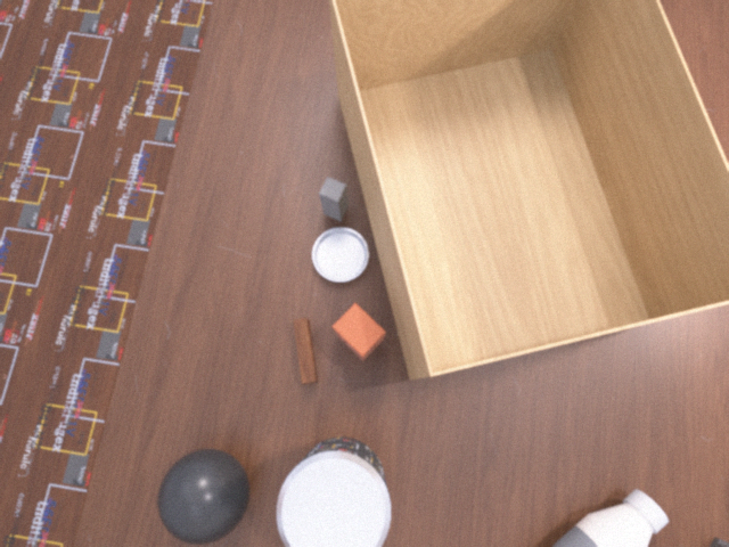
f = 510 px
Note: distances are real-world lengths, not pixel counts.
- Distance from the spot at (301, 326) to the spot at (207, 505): 15.3 cm
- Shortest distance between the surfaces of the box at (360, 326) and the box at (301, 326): 2.2 cm
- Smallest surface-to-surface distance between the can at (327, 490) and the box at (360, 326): 6.6 cm
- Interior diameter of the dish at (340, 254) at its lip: 4.8 cm
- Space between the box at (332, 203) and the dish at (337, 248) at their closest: 0.9 cm
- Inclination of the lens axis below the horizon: 77°
